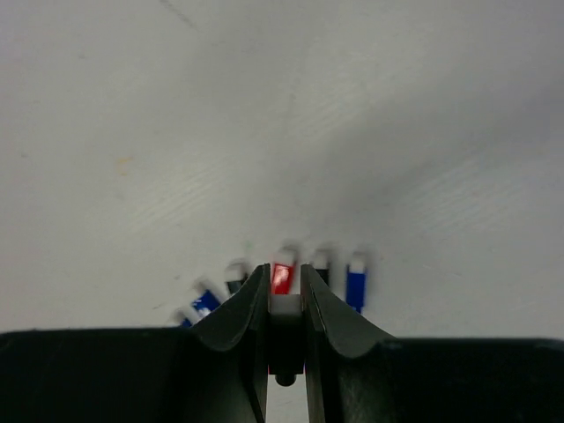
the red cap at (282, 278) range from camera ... 222 mm
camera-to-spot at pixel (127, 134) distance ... 228 mm
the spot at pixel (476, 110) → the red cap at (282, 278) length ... 147 mm
